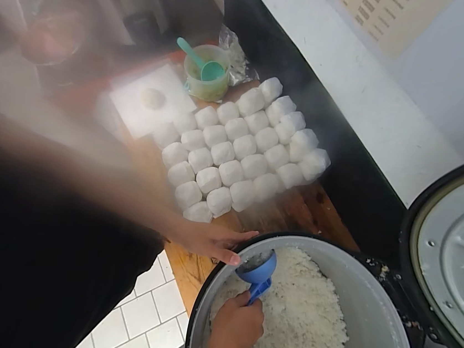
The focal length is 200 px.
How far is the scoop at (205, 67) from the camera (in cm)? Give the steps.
Edge pixels: (180, 37), (209, 81)
True size ≈ 19.5 cm
Size in the image = √((209 - 180)² + (81 - 37)²) = 53 px
Distance = focal length · true size / size in the image = 200 · 19.5 / 53 = 73.6 cm
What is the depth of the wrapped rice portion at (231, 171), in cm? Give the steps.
Edge pixels: (223, 163), (231, 185)
True size ≈ 7.8 cm
Size in the image = √((231 - 223)² + (185 - 163)²) = 23 px
Distance = focal length · true size / size in the image = 200 · 7.8 / 23 = 67.8 cm
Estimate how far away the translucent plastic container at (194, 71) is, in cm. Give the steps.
Edge pixels: (207, 44), (207, 102)
True size ≈ 21.9 cm
Size in the image = 102 - 44 = 58 px
Distance = focal length · true size / size in the image = 200 · 21.9 / 58 = 75.5 cm
